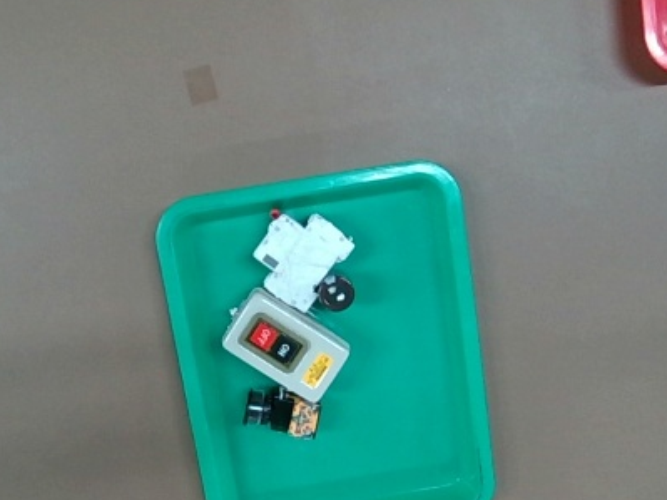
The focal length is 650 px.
From the lens, the spot at [507, 164] is about 0.592 meters away.
From the lens, the spot at [20, 99] is about 0.557 meters away.
From the lens, the spot at [10, 367] is about 0.573 meters away.
From the lens, the spot at [161, 40] is about 0.562 meters away.
From the lens, the spot at [473, 477] is about 0.598 meters away.
From the lens, the spot at [32, 164] is about 0.562 meters away.
